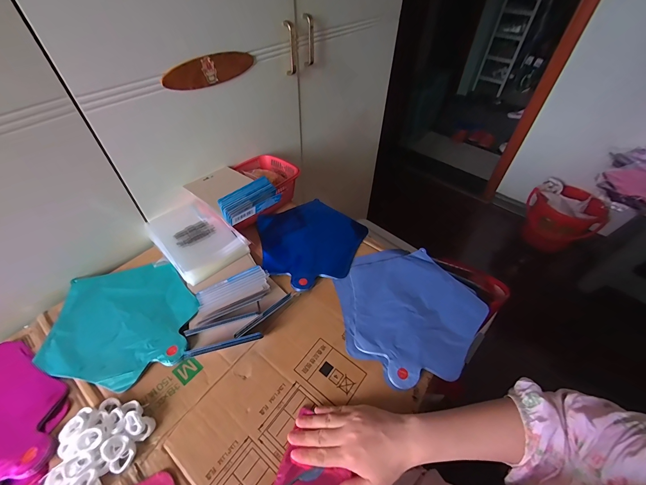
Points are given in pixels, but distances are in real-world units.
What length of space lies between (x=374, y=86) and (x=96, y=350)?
1185mm

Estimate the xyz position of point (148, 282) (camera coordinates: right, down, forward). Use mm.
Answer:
(-330, 77, 544)

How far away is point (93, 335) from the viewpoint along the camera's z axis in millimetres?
467

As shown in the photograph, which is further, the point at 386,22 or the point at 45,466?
the point at 386,22

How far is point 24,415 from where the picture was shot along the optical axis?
15.31 inches

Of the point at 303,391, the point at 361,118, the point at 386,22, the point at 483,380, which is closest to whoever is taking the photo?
the point at 303,391

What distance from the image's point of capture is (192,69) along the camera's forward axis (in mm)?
520

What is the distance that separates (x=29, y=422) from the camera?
0.383m

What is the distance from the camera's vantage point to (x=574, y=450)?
1.043ft

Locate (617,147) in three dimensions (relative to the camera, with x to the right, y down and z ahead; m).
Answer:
(2.027, -0.654, 1.978)

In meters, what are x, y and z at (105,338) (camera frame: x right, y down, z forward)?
(-0.351, 0.155, 0.463)

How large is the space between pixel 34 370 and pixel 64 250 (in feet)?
0.728

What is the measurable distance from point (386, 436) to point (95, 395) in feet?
1.331

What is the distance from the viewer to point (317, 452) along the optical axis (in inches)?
13.99

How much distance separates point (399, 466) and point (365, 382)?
0.111 m

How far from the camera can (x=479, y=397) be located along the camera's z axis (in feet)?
4.773

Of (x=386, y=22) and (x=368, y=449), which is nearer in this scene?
(x=368, y=449)

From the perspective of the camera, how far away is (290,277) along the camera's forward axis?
0.547 m

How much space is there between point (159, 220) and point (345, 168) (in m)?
0.947

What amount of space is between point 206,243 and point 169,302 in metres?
0.130

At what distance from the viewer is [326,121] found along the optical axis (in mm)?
1246

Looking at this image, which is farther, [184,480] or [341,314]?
[341,314]

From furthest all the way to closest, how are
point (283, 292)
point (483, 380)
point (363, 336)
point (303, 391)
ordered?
point (483, 380), point (283, 292), point (363, 336), point (303, 391)
